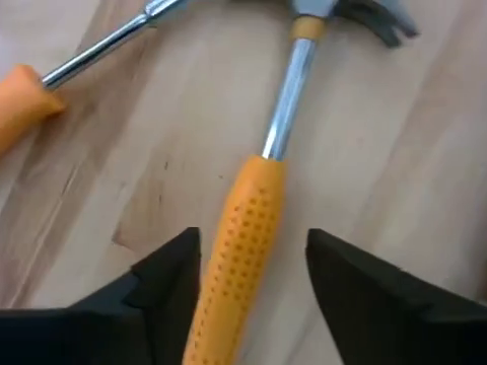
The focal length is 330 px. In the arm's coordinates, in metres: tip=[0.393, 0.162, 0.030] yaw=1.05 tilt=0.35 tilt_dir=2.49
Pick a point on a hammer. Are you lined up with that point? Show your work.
Hammer: at (252, 219)
Going straight down, the gripper lands at: (257, 238)
Gap right in the picture: about -0.002 m
Gap up in the picture: about 0.007 m
Picture right, in the arm's axes = (cos(yaw), sin(yaw)) = (cos(1.05), sin(1.05)) = (0.498, 0.867)
Picture up, in the arm's axes = (-sin(yaw), cos(yaw)) = (-0.867, 0.498)
Move = gap right * picture right + gap up * picture up = -0.002 * (0.498, 0.867) + 0.007 * (-0.867, 0.498) = (-0.007, 0.002) m
Goal = tip + move = (0.393, 0.162) + (-0.007, 0.002) = (0.386, 0.164) m
Length of the move = sqrt((-0.007)^2 + 0.002^2) = 0.007 m
Lined up (within 0.02 m)? 0.007 < 0.02, so yes
